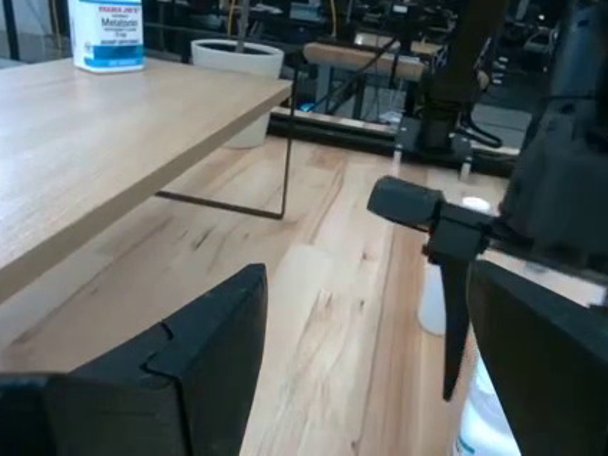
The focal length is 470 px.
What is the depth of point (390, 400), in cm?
29.6
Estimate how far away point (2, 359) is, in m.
0.287
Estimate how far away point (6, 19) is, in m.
3.198
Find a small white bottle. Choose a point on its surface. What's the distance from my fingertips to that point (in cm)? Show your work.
Where the fingertips would meet: at (367, 285), depth ≈ 11.0 cm
Small white bottle: at (105, 5), depth ≈ 35.8 cm
Ahead = object depth − fingertip depth = 35.8 − 11.0 = 24.8 cm
Right of the fingertips ≈ -18.0 cm
Down from the fingertips ≈ -17.4 cm
Total distance = √(ahead² + right² + down²) = √(24.8² + (-18.0)² + (-17.4)²) = 35.2 cm
